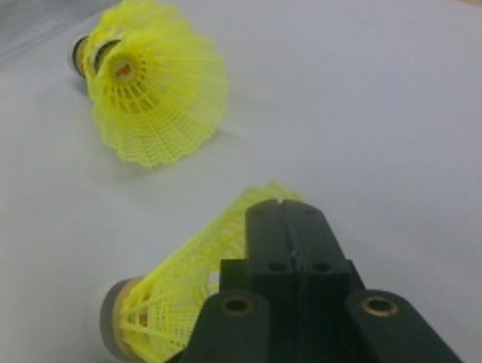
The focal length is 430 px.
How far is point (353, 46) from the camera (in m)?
0.267
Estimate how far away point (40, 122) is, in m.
0.239
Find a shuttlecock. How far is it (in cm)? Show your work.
Pixel: (150, 66)
Endpoints: (94, 28), (207, 141)
Apparent size = √((207 - 94)² + (141 - 28)²) = 160 px
Actual size ≈ 7.8 cm
Distance from the camera = focal length × actual size / apparent size = 430 × 7.8 / 160 = 21.0 cm
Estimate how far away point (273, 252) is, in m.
0.090
